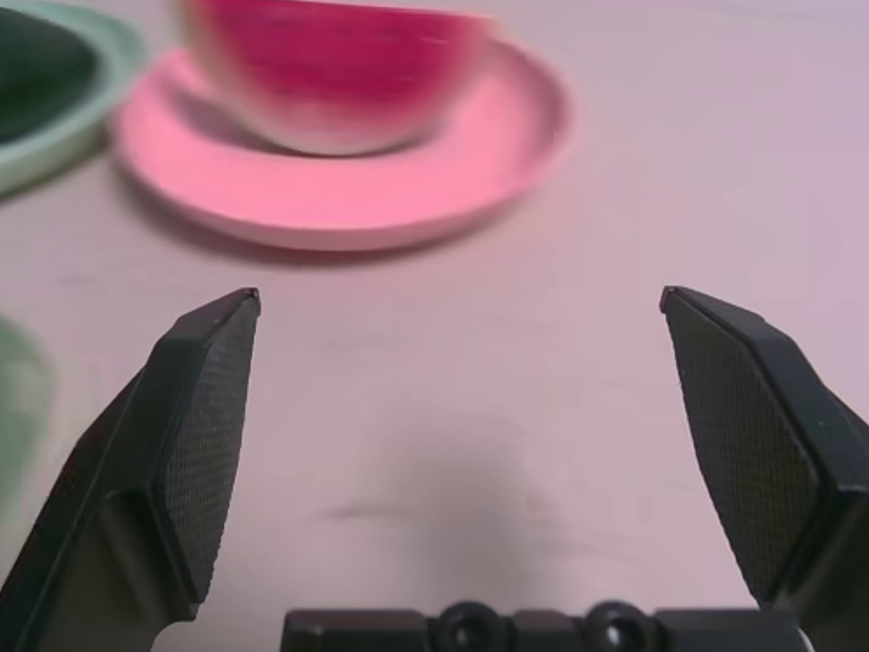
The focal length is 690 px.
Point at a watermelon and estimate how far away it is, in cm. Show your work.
Location: (321, 77)
Edges: (201, 67), (459, 90)
Apparent size = sqrt((459 - 201)^2 + (90 - 67)^2) = 259 px
Physical size ≈ 10.8 cm
Depth = focal length * physical size / apparent size = 690 * 10.8 / 259 = 28.8 cm
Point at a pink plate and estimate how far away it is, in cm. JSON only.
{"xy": [501, 139], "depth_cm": 32.3}
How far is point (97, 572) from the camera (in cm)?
7.2
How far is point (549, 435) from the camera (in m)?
0.211
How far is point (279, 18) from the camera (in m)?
0.279
